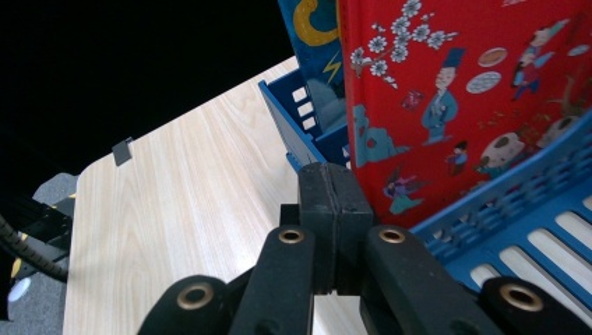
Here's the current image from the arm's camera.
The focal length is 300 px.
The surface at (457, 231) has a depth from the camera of 0.169 m.
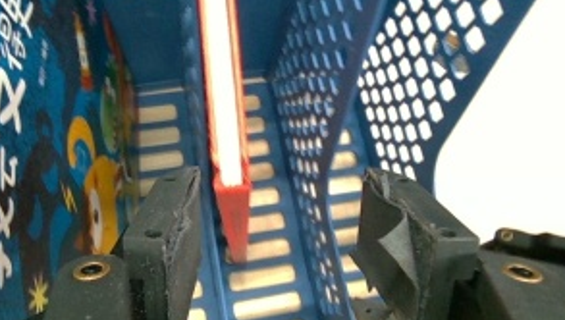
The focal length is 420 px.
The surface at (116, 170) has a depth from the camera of 0.285 m.
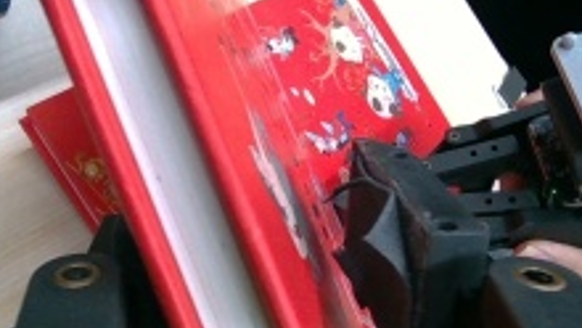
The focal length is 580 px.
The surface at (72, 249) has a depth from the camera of 0.238 m.
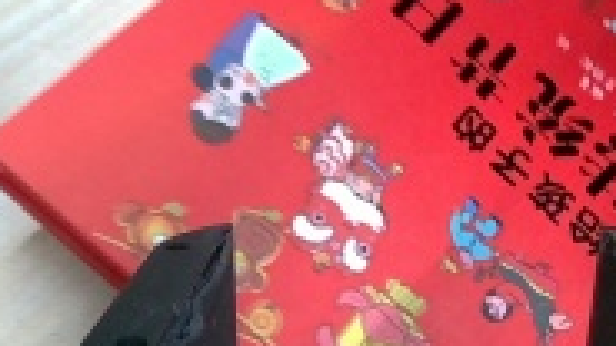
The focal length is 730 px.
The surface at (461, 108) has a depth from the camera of 0.159 m.
